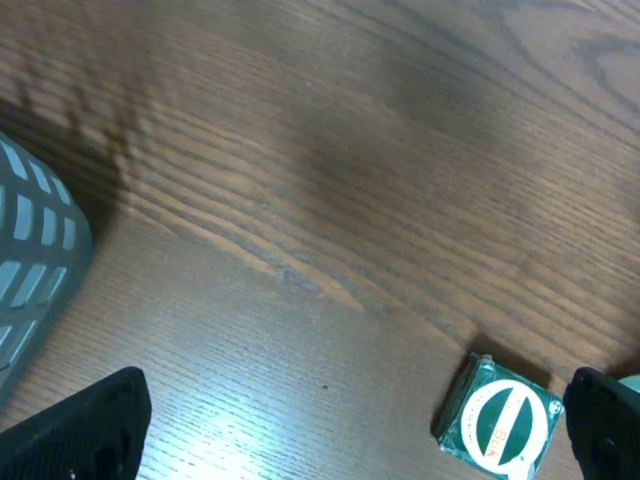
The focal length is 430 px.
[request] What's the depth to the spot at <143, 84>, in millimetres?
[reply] Estimated at 313 millimetres.
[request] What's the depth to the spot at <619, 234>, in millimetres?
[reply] Estimated at 304 millimetres.
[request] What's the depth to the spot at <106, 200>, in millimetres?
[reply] Estimated at 300 millimetres.
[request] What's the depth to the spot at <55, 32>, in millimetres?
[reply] Estimated at 317 millimetres.
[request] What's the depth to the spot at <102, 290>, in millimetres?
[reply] Estimated at 292 millimetres.
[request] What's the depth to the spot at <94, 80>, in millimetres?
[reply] Estimated at 313 millimetres.
